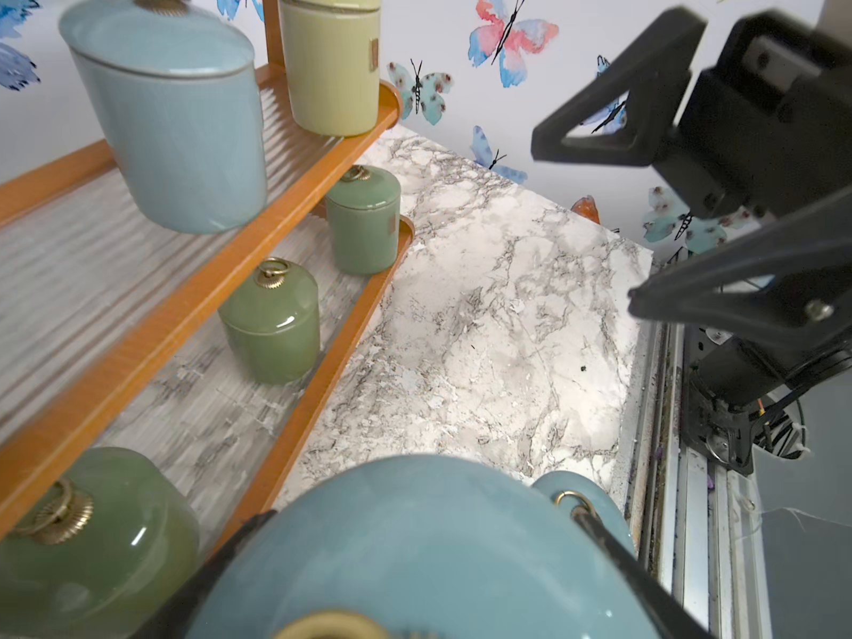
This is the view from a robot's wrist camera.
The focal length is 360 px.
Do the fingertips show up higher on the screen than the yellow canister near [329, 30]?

No.

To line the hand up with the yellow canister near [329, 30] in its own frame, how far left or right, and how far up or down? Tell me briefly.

Shift 6 cm left and 15 cm up.

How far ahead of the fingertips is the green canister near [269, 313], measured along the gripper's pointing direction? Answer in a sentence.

Along where the gripper points, the separation between its tips and the green canister near [269, 313] is 18 cm.

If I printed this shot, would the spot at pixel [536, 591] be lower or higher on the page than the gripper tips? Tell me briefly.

In the shot, the spot at pixel [536, 591] appears lower than the gripper tips.

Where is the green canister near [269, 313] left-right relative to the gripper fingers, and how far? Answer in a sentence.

Seen from the wrist camera, the green canister near [269, 313] is offset from the fingertips by 11 cm left.

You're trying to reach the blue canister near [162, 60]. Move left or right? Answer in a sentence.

Relative to the end effector, the blue canister near [162, 60] falls on the left.

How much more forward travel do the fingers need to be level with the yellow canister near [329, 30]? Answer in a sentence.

The forward offset of the yellow canister near [329, 30] from the gripper's fingertips along the tool axis is 25 cm.

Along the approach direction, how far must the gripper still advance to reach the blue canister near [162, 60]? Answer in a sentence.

Along the gripper's pointing direction, the blue canister near [162, 60] lies ahead of the fingertips by 12 cm.

